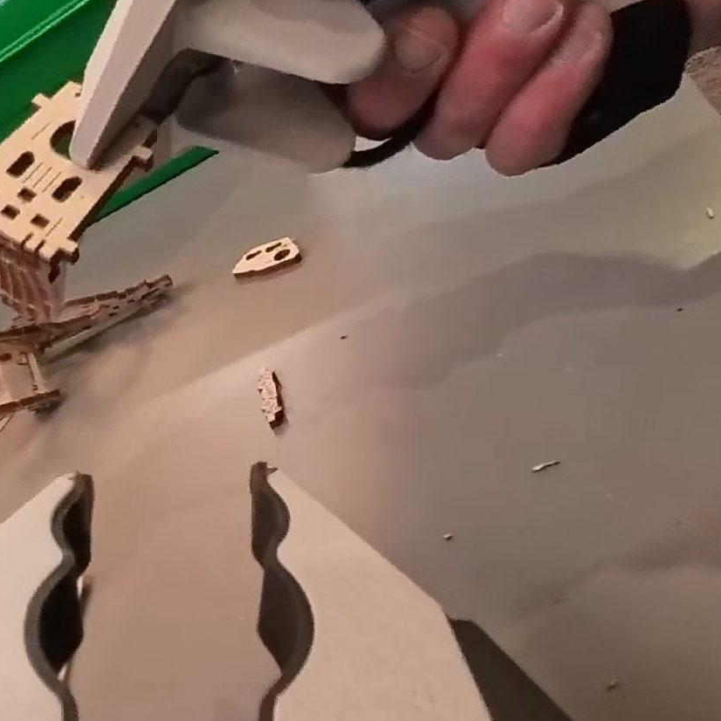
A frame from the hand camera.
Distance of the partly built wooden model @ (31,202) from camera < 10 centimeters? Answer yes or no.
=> No
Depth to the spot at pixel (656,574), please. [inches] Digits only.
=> 7.0
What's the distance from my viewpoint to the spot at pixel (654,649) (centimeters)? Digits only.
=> 16.4
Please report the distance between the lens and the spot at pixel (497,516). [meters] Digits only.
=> 0.203
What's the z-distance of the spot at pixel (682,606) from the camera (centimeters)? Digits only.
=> 17.1
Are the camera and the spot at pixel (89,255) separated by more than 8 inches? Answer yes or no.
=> Yes
